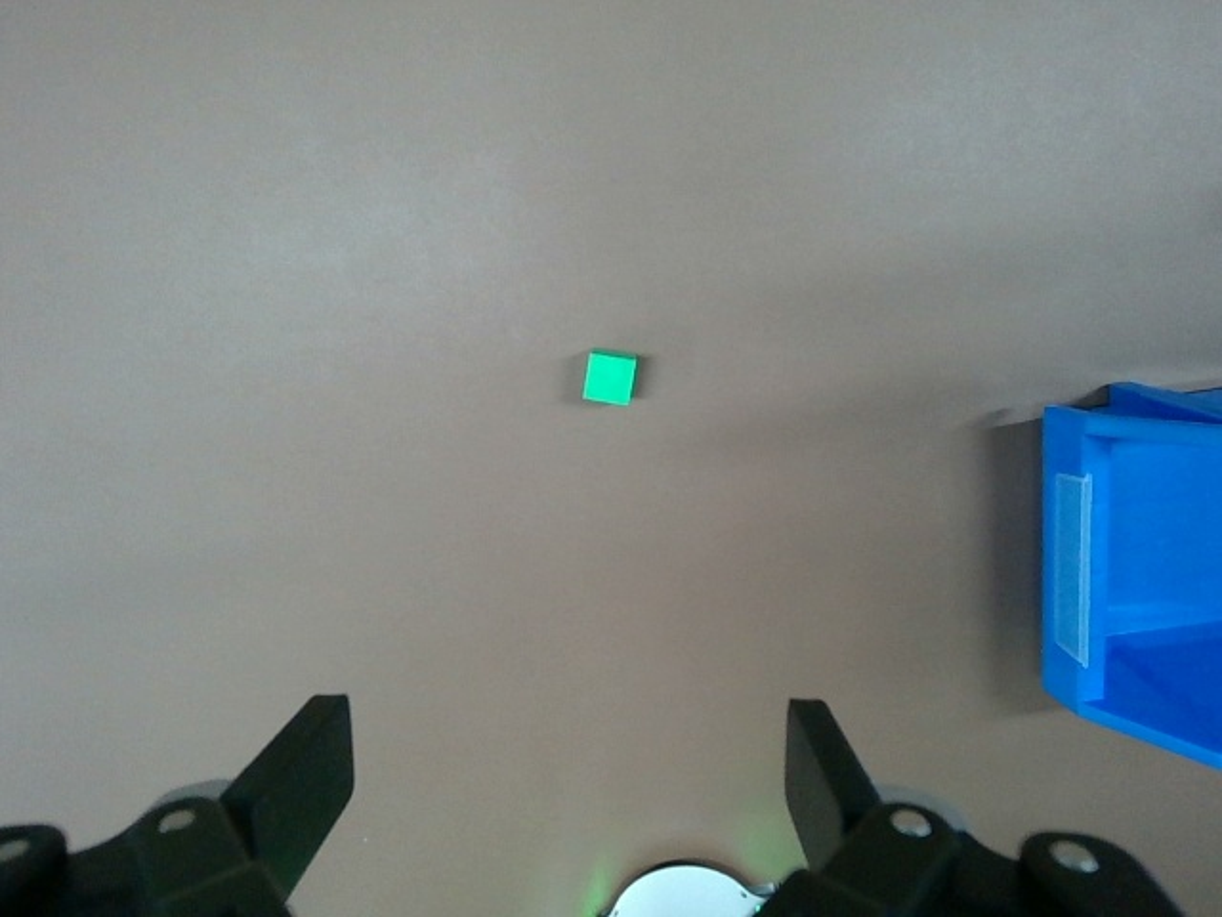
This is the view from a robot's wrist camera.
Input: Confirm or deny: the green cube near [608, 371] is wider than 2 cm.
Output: Yes.
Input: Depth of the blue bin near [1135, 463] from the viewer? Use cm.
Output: 58.3 cm.
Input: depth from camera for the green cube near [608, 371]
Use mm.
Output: 569 mm.
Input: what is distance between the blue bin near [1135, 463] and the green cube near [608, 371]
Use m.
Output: 0.425 m.
